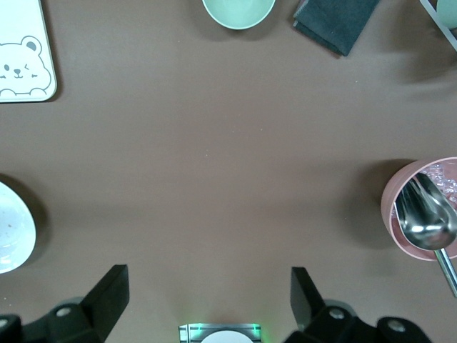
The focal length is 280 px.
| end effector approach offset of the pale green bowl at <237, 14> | 340 mm |
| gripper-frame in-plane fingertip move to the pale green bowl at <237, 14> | Right: 26 mm, then up: 292 mm |
